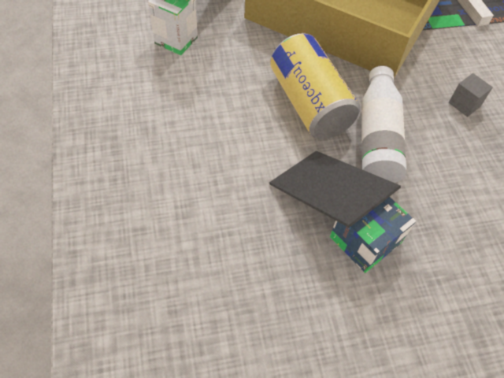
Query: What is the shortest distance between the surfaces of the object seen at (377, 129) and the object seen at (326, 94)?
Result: 0.6 cm
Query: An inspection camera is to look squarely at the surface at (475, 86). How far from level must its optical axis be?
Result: 90 deg
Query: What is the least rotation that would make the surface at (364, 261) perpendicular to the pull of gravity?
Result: 90 deg
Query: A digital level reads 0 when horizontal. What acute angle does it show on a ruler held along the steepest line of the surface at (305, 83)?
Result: 40 deg
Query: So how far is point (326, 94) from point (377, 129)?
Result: 7.0 cm
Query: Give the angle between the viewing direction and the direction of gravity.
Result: 32 deg
